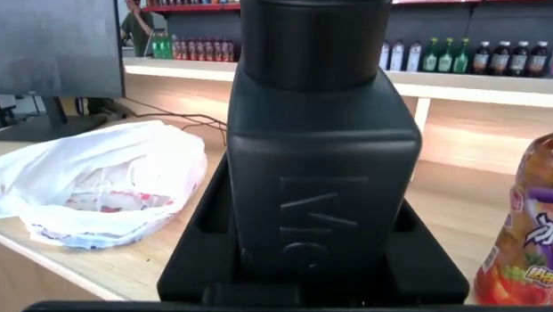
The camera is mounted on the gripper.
Check: the spot at pixel column 257, row 90 nearer than 10 centimeters to camera?

Yes.

Of the two, the spot at pixel column 441, row 91 and the drink bottle @ column 525, row 228, which one is farther back?

The spot at pixel column 441, row 91, I'd say.

Can you measure the drink bottle @ column 525, row 228 to the spot at pixel column 271, row 91? Round it.

About 32 centimeters, straight-line.

i need the depth for the spot at pixel column 271, row 91
Round it.

Roughly 7 centimeters from the viewpoint.

What depth does the camera see the spot at pixel column 494, row 120 at? Round it.

I'd estimate 53 centimeters.

What is the distance between the camera and the spot at pixel column 492, row 44? Round it.

It's 179 centimeters away.

